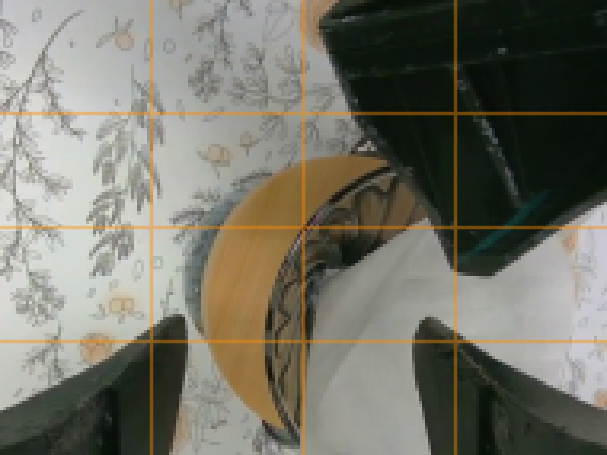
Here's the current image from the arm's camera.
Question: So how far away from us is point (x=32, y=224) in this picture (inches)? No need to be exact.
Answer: ~11 inches

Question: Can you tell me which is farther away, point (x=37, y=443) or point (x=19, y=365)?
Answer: Point (x=19, y=365)

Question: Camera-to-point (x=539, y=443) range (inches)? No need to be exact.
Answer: ~3 inches

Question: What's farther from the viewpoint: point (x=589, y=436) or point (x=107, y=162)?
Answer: Point (x=107, y=162)

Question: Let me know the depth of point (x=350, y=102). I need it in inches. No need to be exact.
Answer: ~4 inches

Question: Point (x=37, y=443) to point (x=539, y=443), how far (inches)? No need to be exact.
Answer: ~3 inches

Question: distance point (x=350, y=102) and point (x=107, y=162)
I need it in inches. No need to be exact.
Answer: ~8 inches

